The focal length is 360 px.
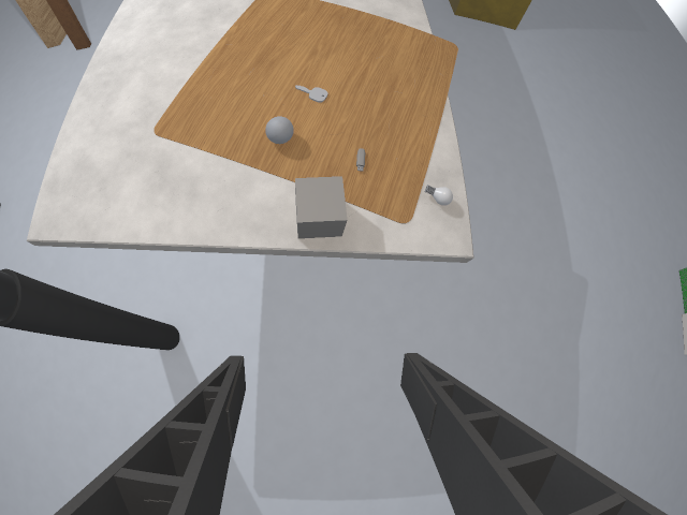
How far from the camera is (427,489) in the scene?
107.7 cm

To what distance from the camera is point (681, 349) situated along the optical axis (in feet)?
4.426

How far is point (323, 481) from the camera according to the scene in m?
1.052

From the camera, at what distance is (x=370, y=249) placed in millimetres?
474

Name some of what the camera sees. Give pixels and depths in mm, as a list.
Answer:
- bulb (440,194): 483 mm
- plug (361,159): 500 mm
- key (315,93): 530 mm
- ball (279,130): 467 mm
- block (320,207): 419 mm

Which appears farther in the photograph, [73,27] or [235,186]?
[73,27]

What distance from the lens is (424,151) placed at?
1.722 feet

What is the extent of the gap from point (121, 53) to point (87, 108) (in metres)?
0.143

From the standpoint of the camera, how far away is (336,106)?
1.743ft

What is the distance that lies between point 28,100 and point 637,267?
332.1cm

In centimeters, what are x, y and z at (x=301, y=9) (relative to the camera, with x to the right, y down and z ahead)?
(-7.0, -48.7, 59.7)

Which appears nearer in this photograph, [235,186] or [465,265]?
[235,186]

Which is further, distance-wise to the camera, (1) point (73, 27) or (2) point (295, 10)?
(1) point (73, 27)

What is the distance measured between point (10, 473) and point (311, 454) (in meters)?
1.301

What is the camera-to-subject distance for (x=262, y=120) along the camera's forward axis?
1.675 feet

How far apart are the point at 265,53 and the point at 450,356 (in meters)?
1.090

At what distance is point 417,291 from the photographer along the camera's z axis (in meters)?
1.267

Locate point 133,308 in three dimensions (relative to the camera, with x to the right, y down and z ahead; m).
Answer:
(-0.739, 0.183, 1.131)
